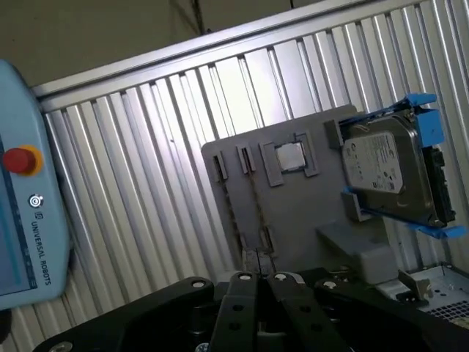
### If the ram is handed over to where the pendant sits, which way does it travel in the image, right or left?
left

### If this image were projected onto a thin screen and watched from behind the screen, would the pendant appear to the left or right of the hard drive?
right

### Counting objects from the left edge of the photo, would the ram be counted before the hard drive?
yes

